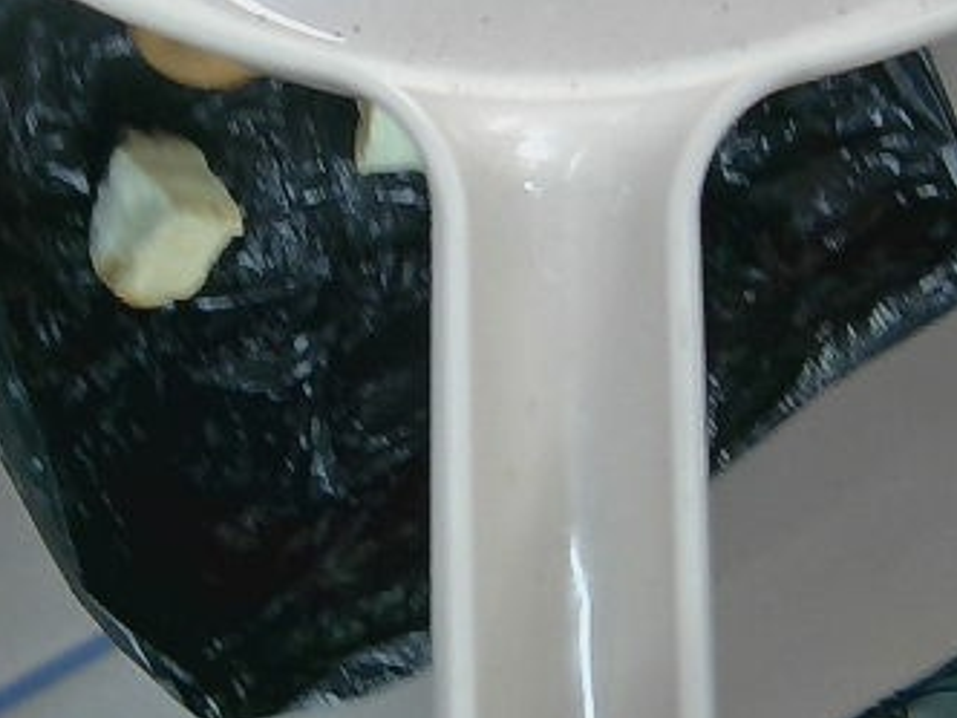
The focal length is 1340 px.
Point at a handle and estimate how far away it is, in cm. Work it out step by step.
Location: (566, 433)
Endpoints: (433, 578), (707, 573)
Apparent span = √((707 − 433)² + (578 − 573)²) = 274 px
Actual span ≈ 2.9 cm
Depth = focal length × actual span / apparent span = 1340 × 2.9 / 274 = 14.2 cm
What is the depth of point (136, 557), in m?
0.410
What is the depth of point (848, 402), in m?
0.579
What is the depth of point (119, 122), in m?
0.381
